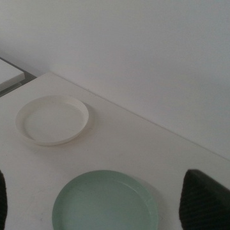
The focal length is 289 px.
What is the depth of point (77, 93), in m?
0.81
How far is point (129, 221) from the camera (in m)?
0.52
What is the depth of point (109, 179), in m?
0.58
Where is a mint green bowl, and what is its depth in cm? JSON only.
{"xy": [105, 201], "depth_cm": 54.7}
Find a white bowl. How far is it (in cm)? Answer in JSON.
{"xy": [52, 119], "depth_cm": 72.4}
